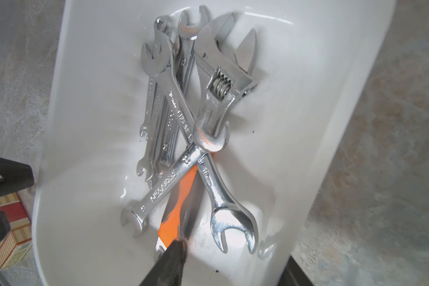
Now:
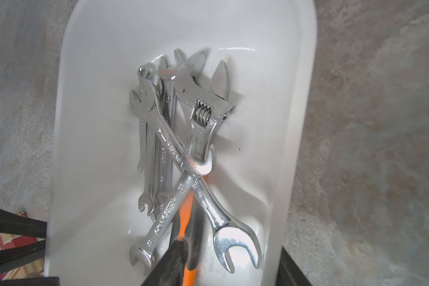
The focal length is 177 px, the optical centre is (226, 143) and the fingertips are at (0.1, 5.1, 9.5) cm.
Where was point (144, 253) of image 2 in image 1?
[136, 216]
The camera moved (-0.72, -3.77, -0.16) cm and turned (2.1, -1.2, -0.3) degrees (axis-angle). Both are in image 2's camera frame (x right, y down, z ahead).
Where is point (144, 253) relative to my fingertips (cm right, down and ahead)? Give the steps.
Same point in image 1: (136, 216)
Lens distortion: small, but non-square pixels can throw off triangulation
Depth ≈ 17.1 cm
Right of the camera ≈ -8.0 cm
Down from the camera ≈ 9.9 cm
From the fingertips = (right, down, depth) - fingertips = (-8.0, 9.9, 17.1) - (0.1, 5.1, 9.5) = (-8.1, 4.8, 7.6) cm
Between the fingers? no
